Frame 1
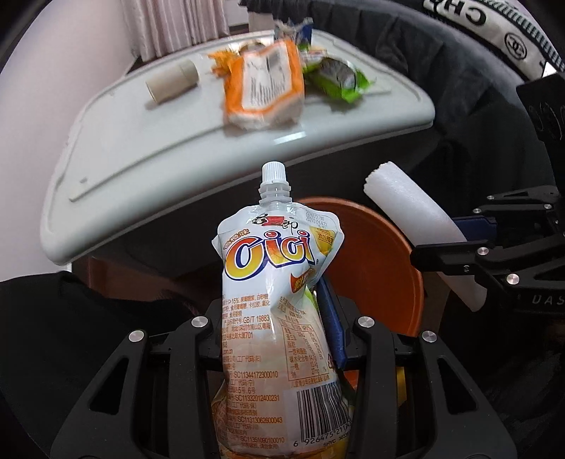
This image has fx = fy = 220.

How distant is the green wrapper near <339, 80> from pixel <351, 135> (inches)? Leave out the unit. 2.9
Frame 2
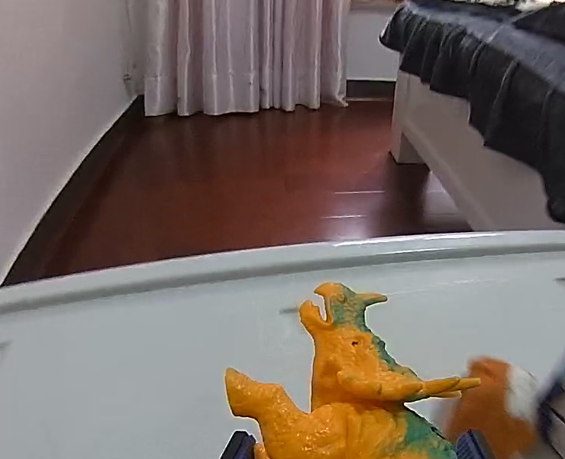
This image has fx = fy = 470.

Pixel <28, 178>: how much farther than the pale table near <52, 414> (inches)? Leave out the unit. 29.2
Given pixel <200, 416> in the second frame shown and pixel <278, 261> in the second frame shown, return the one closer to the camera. pixel <200, 416> in the second frame shown
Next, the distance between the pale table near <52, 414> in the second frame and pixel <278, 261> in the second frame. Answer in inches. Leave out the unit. 7.9
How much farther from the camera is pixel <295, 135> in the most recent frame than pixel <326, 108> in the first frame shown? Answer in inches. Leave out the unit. 57.1
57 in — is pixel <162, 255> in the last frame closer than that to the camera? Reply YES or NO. YES.
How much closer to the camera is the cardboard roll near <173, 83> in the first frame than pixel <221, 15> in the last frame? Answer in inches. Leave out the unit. 56.0
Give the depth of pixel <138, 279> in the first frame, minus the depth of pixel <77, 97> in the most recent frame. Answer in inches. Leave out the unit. -30.7
